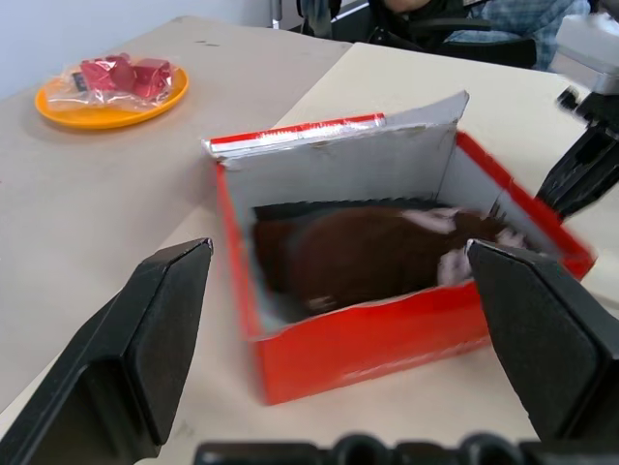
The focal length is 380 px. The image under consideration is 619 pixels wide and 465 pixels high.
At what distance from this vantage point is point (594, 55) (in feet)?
0.643

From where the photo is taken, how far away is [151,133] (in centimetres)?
43.6

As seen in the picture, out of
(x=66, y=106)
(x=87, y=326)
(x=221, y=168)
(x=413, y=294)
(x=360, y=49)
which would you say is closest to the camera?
(x=87, y=326)

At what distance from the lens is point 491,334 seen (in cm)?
8.9

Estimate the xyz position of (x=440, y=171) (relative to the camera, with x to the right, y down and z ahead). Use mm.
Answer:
(108, -51, 314)

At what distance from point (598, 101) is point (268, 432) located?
0.261m

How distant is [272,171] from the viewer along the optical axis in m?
0.286

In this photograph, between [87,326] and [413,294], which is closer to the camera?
[87,326]

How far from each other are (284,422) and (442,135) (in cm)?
22.9

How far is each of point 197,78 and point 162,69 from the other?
0.072 metres

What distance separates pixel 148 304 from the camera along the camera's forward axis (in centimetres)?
6.6

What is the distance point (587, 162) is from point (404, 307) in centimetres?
16.5

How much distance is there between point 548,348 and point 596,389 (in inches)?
0.40

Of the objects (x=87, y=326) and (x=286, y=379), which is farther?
(x=286, y=379)

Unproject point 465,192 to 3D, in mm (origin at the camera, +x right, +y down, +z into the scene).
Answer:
(120, -32, 292)

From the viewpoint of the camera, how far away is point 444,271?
0.213m

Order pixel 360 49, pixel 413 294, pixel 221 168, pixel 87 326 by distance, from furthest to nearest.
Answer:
pixel 360 49 > pixel 221 168 > pixel 413 294 > pixel 87 326

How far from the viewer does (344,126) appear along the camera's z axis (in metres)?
0.295

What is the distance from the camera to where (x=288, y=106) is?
47.2 centimetres

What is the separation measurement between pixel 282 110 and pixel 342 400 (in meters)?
0.351

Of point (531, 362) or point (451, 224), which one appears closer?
point (531, 362)

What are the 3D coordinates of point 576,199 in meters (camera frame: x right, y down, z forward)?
(0.174, -0.023, 0.245)

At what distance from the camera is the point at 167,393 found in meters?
0.070
